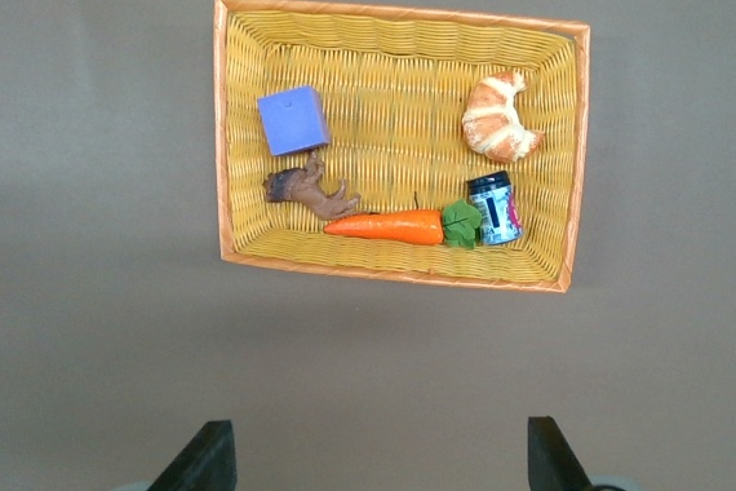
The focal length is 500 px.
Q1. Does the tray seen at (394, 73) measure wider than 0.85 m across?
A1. no

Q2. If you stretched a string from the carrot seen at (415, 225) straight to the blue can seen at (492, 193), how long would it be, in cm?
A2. 9.7 cm

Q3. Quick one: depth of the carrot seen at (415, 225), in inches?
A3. 23.0 in

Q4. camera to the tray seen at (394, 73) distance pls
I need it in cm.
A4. 58.9 cm

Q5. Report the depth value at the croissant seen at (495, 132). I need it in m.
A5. 0.550 m

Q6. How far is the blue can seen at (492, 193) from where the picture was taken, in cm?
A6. 56.1 cm

